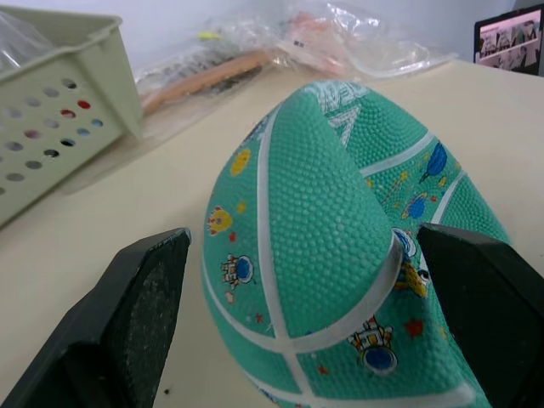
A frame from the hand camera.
The camera is separated from the point at (395, 378) by 0.085 metres.
The point at (423, 274) is farther from the camera than the point at (148, 291) by 0.028 metres.
In camera coordinates, the ball located at (339, 238) has a depth of 0.088 metres.
The point at (332, 280) sits 0.089 metres from the camera.
